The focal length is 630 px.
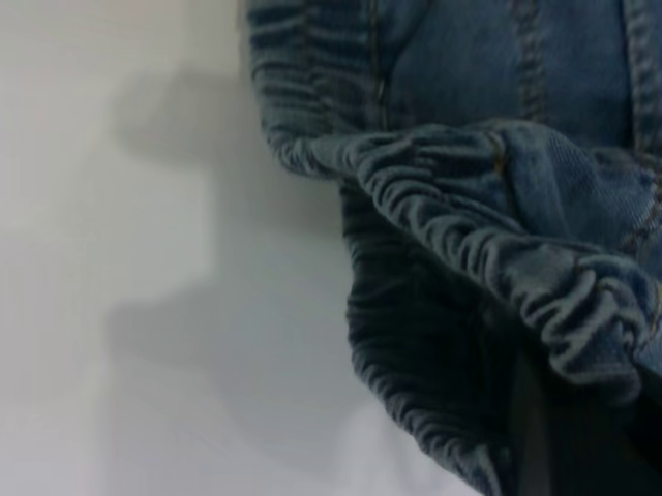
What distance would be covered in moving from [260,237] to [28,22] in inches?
4.06

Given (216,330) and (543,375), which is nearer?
(543,375)

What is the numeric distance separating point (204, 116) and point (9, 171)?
0.066 meters

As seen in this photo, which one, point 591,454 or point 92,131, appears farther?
point 92,131

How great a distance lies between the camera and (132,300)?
22.4 cm

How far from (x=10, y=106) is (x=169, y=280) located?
3.02 inches

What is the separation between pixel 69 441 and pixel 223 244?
88 millimetres

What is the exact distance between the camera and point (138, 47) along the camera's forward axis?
8.52 inches

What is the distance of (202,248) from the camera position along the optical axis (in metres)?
0.226

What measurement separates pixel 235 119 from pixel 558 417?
0.162m

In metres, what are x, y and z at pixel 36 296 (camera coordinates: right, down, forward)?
(-0.103, 0.014, 0.218)

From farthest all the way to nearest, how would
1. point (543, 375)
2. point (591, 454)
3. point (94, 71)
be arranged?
point (94, 71), point (543, 375), point (591, 454)

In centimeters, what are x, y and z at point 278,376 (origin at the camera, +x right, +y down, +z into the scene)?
(-2.2, 4.5, 23.4)

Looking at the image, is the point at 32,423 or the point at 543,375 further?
the point at 32,423

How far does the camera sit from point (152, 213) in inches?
8.76

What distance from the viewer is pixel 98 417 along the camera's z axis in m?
0.226

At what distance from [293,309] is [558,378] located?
0.135 m

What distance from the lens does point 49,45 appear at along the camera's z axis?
21.2 cm

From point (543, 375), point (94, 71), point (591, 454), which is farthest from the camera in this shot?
point (94, 71)

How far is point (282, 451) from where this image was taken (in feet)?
0.782

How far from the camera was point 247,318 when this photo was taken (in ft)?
0.755

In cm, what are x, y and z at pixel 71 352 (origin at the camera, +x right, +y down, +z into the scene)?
(-9.2, 3.4, 22.2)

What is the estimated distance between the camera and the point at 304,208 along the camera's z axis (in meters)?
0.227
